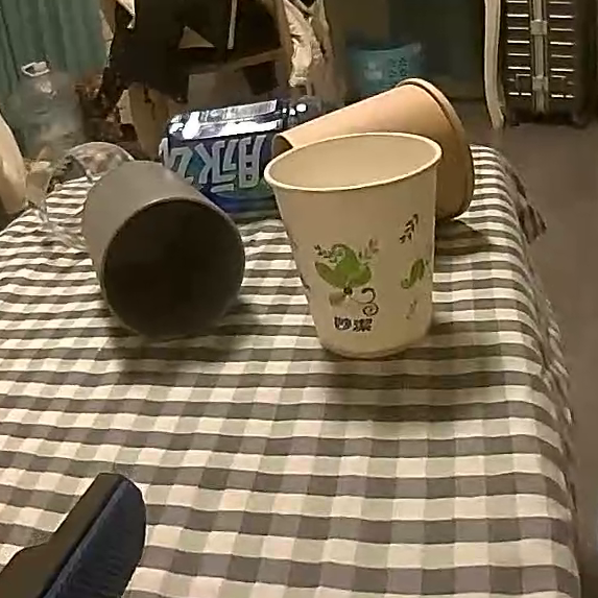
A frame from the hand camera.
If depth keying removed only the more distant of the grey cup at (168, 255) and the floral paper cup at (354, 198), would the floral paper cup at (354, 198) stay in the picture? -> yes
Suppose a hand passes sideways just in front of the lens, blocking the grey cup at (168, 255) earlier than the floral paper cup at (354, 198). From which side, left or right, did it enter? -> left
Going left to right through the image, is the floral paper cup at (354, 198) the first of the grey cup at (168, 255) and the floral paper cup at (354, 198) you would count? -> no
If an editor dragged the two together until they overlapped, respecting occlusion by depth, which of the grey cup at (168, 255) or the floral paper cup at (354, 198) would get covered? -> the grey cup
